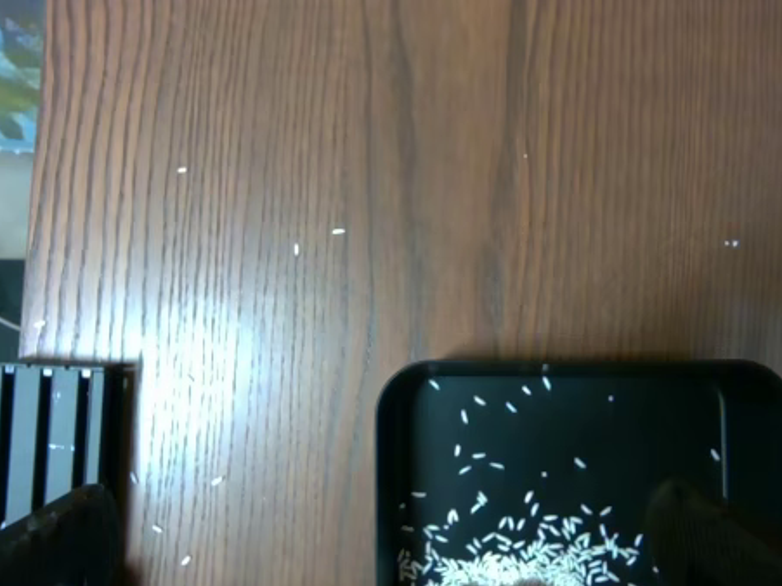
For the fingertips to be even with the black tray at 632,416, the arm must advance 16.4 cm.
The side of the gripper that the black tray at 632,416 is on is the right.
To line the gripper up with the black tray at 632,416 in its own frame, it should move 12.7 cm right and 10.1 cm down.
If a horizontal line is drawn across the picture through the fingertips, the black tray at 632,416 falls above it.
